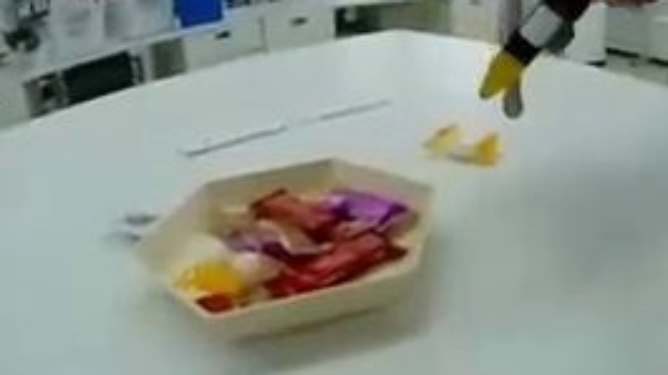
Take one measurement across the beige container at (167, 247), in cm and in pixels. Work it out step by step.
True size ≈ 20.0 cm
Edges: (151, 273), (429, 222)
Size in the image = √((429 − 151)² + (273 − 222)²) = 283 px
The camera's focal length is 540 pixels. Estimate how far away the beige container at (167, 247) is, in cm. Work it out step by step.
Distance = focal length × true size ÷ size in the image = 540 × 20.0 ÷ 283 = 38.2 cm
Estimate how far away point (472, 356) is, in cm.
28.1
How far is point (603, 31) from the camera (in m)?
4.37
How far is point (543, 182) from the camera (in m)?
0.47
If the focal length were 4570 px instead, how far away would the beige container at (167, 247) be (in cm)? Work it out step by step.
Distance = focal length × true size ÷ size in the image = 4570 × 20.0 ÷ 283 = 323.0 cm
